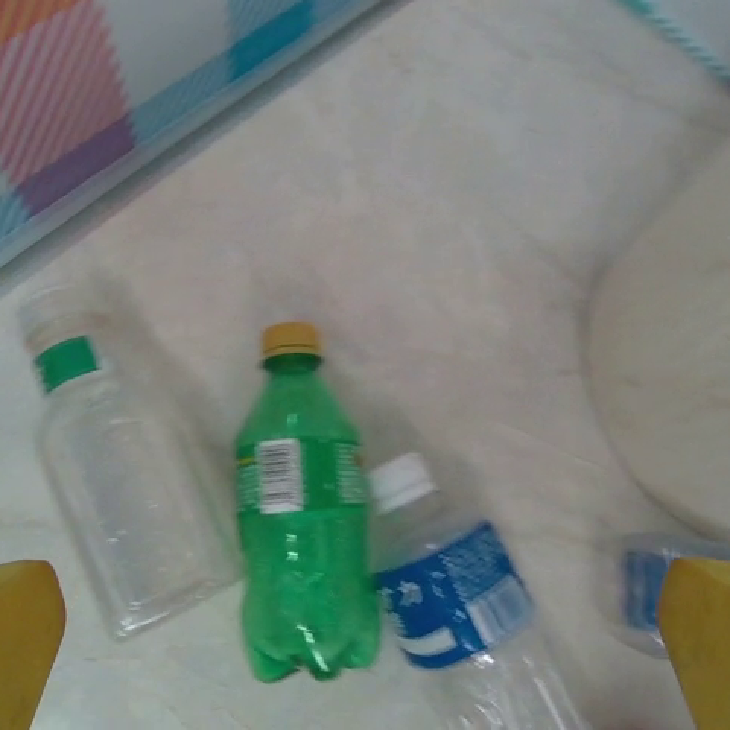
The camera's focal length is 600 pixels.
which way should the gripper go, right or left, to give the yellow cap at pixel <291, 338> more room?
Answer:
right
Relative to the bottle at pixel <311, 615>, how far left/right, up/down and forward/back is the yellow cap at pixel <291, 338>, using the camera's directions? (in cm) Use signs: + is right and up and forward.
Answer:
-1.3, 11.6, 4.8
